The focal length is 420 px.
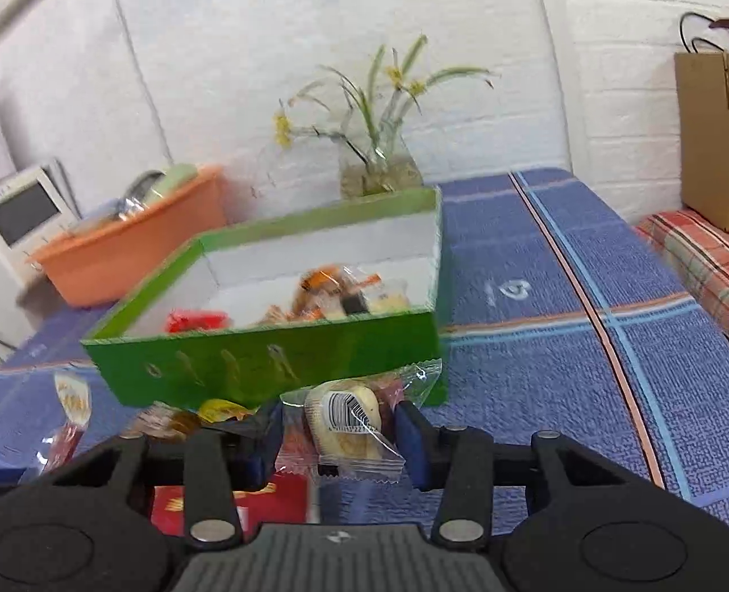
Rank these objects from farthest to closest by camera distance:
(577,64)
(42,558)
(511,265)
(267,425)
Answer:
(577,64) → (511,265) → (267,425) → (42,558)

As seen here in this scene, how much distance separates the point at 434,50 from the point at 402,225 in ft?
1.065

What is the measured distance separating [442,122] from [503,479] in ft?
1.974

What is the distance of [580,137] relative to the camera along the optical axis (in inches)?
21.99

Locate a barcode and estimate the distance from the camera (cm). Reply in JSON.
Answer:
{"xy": [348, 422], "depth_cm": 13.0}

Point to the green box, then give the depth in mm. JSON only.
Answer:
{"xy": [283, 355], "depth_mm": 246}

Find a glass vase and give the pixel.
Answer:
(379, 163)

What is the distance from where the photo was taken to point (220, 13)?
0.540 metres

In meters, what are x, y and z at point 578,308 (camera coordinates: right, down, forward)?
(0.161, 0.009, 0.290)

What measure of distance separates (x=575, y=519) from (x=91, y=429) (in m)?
0.377

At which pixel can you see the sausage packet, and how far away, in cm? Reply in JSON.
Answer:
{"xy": [73, 415], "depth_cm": 19.9}

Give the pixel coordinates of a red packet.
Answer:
(280, 501)

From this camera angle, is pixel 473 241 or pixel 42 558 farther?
pixel 473 241

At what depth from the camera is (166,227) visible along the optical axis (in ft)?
1.653

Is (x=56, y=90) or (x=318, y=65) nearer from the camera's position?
(x=318, y=65)

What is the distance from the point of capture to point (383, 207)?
1.328 ft

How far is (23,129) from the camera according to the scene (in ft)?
2.220

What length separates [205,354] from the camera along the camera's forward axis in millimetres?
261

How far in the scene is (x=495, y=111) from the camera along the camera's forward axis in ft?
1.878

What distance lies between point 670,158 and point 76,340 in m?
0.948

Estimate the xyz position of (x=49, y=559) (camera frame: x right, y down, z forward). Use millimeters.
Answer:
(-43, 36, 37)

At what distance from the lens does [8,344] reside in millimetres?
695
